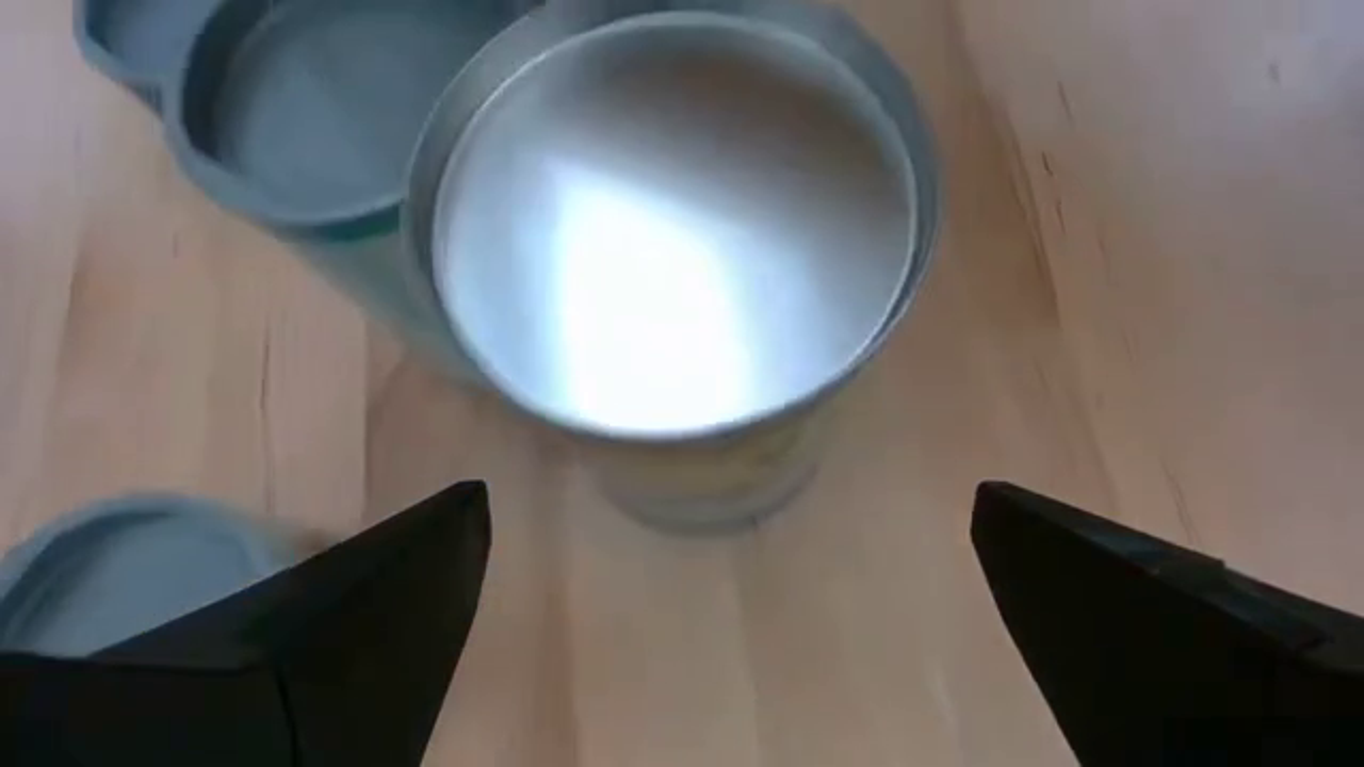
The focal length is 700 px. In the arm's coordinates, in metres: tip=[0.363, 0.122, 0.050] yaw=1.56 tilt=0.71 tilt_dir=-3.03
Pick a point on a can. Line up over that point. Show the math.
Can: at (678, 280)
Spot straight below the gripper: (740, 506)
Offset right in the image: about -0.006 m
Offset up in the image: about 0.021 m
Image right, in the arm's axes = (cos(yaw), sin(yaw)) = (cos(1.56), sin(1.56)) = (0.011, 1.000)
Image up, in the arm's axes = (-sin(yaw), cos(yaw)) = (-1.000, 0.011)
Move = offset right * image right + offset up * image up = -0.006 * (0.011, 1.000) + 0.021 * (-1.000, 0.011) = (-0.021, -0.006) m
Goal = tip + move = (0.363, 0.122) + (-0.021, -0.006) = (0.342, 0.116) m
Distance to move = sqrt((-0.021)^2 + (-0.006)^2) = 0.022 m
Lined up already (within 0.02 m)? 0.022 >= 0.02, so no
